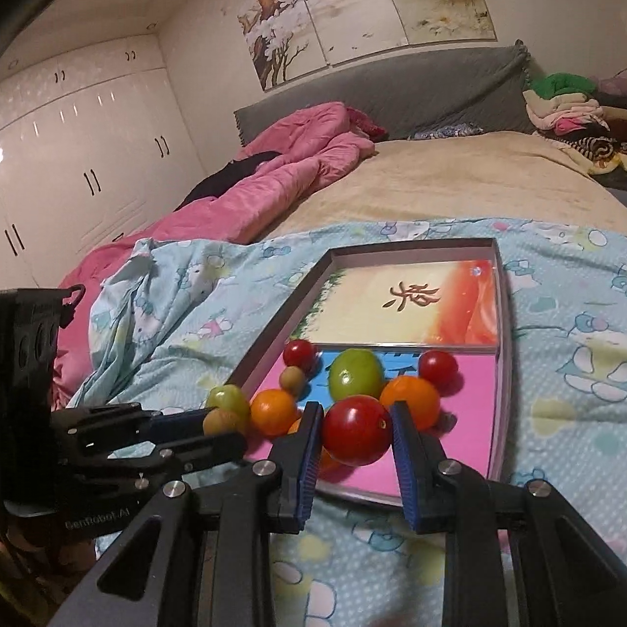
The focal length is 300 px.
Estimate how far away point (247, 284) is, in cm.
45.3
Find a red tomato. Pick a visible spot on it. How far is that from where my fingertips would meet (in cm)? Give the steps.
Where the fingertips would meet: pixel (361, 415), depth ≈ 12.9 cm
Red tomato: pixel (357, 431), depth ≈ 10.6 cm
Forward = object depth − fingertip depth = 10.6 − 12.9 = -2.3 cm
Right of the fingertips ≈ -0.2 cm
Down from the fingertips ≈ 0.0 cm
Distance = √(forward² + right² + down²) = √((-2.3)² + (-0.2)² + 0.0²) = 2.3 cm
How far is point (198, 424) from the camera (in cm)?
16.8
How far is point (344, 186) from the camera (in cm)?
83.8
